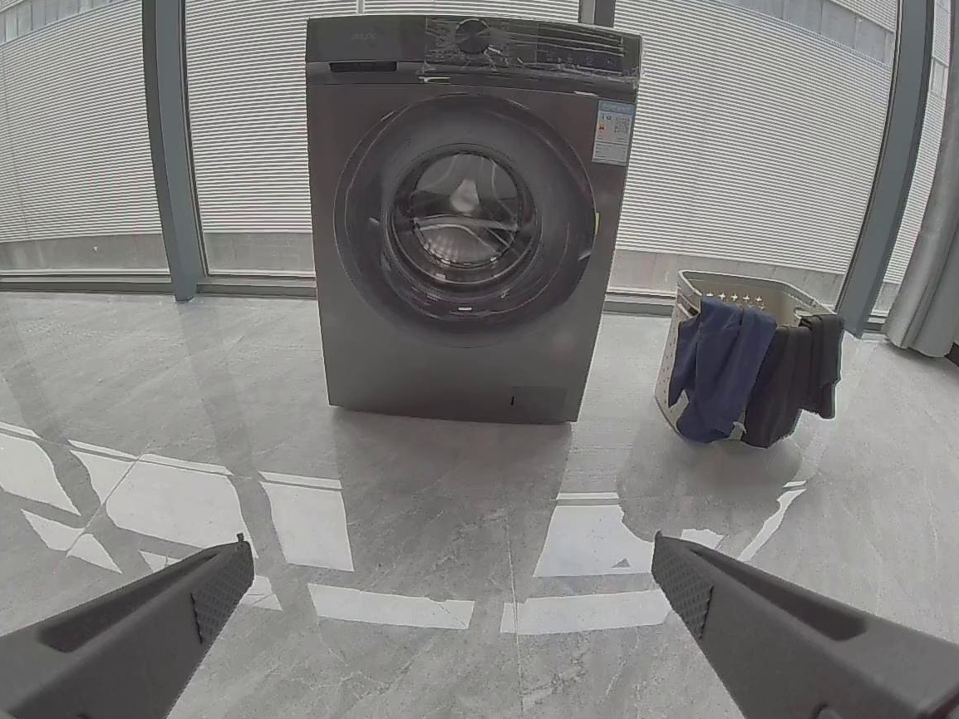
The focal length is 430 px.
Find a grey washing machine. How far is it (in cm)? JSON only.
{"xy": [469, 145], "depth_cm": 72.2}
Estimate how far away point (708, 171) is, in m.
1.430
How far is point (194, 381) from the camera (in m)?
1.093
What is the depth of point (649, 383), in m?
1.165
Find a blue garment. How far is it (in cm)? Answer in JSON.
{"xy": [723, 344], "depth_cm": 77.9}
